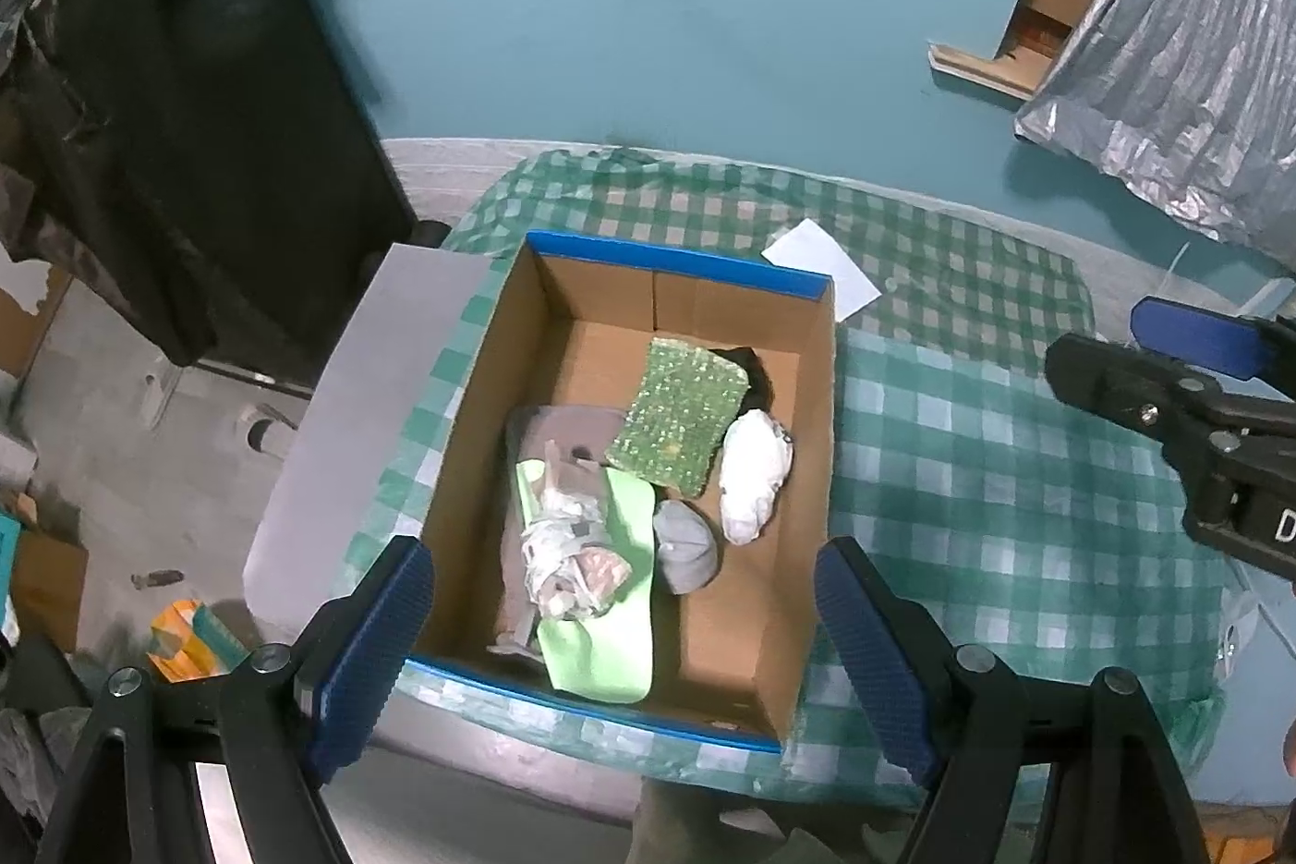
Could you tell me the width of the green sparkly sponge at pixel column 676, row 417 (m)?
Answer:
roughly 0.073m
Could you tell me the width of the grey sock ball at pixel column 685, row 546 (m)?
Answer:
roughly 0.044m
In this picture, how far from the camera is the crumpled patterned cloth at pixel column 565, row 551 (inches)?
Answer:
roughly 12.5in
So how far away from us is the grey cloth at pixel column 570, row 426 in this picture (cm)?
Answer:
roughly 42.8cm
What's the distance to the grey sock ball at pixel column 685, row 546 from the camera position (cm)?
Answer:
roughly 36.5cm
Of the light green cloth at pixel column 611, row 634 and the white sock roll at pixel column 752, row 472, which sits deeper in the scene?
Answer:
the white sock roll
